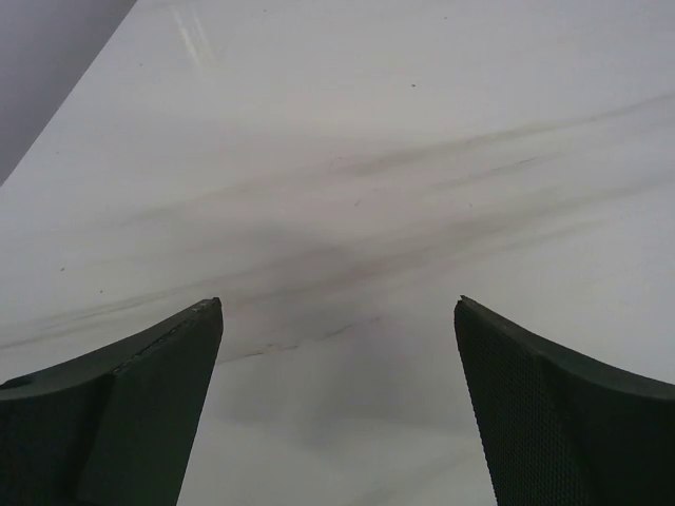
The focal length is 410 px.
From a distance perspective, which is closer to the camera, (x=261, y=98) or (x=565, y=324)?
(x=565, y=324)

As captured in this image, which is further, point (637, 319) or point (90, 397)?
point (637, 319)

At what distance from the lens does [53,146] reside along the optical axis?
0.950 feet

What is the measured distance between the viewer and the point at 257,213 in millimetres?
251

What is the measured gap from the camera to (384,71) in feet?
1.01

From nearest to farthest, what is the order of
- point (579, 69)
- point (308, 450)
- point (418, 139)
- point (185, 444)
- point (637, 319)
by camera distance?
point (185, 444)
point (308, 450)
point (637, 319)
point (418, 139)
point (579, 69)

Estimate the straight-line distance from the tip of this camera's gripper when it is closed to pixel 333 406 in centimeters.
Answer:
7.0

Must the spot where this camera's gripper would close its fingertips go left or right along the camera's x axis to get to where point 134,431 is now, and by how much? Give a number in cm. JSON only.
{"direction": "left", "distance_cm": 3.8}

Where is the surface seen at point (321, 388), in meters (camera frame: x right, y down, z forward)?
(-0.008, 0.064, 0.199)

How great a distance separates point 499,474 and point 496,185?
18.4 centimetres

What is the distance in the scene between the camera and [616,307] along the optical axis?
21.0 centimetres

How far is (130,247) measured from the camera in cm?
24.5

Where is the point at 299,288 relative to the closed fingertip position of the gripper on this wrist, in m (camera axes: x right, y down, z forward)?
(-0.015, 0.000, 0.076)

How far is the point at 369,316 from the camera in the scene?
0.21 m

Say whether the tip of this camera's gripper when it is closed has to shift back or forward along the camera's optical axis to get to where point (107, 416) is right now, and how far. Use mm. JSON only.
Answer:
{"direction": "back", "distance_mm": 71}

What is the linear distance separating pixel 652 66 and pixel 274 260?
0.997 ft

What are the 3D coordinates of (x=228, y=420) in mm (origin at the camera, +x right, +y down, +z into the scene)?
(-51, 78, 194)

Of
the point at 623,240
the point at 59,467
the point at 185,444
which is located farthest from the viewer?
the point at 623,240

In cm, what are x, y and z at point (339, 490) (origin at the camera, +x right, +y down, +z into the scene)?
(0.1, 10.2, 17.7)

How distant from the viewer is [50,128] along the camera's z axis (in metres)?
0.30

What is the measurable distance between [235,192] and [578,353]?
215 mm

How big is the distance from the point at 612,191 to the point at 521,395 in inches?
8.12

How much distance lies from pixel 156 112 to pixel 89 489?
0.928 ft

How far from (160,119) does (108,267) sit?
12.0 cm

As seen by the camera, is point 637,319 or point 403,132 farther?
point 403,132

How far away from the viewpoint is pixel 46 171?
0.28 m

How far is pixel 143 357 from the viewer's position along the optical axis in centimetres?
9.3
